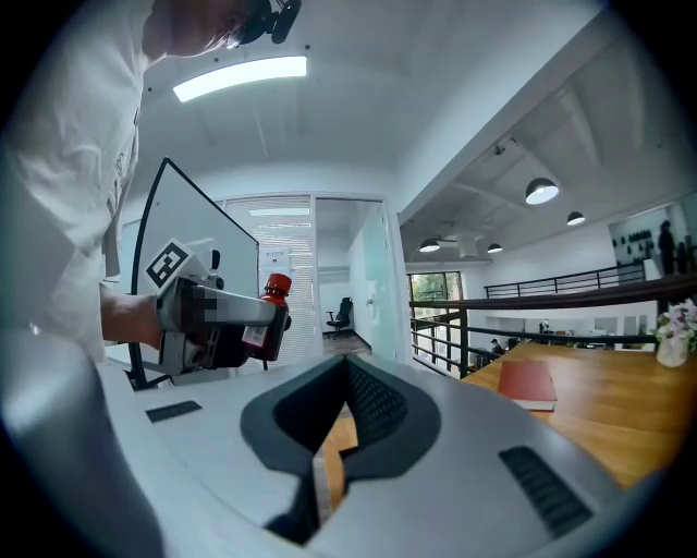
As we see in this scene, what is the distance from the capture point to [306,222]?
6.046ft

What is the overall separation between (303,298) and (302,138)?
2324 millimetres

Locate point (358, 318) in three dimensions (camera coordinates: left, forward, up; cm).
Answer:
(-22.9, 428.9, -114.2)

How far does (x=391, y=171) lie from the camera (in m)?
2.178

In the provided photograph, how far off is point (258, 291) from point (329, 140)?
7.763 feet

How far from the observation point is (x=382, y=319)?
2.284 meters

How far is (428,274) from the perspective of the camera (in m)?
6.260

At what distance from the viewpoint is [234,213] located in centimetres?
170.2

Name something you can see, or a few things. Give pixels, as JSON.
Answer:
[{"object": "red book", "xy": [528, 383]}]

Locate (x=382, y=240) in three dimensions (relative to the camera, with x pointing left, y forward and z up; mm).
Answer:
(-439, 2171, 480)

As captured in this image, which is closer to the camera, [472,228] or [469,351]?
[469,351]

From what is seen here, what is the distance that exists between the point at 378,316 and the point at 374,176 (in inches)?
80.83

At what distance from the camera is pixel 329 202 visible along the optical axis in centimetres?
209.6

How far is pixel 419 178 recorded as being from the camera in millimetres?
1601

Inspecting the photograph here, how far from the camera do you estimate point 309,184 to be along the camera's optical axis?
1934 millimetres

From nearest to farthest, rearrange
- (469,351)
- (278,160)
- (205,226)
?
(205,226), (469,351), (278,160)

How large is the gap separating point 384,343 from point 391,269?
1.048 metres

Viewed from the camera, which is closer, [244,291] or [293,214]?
[244,291]
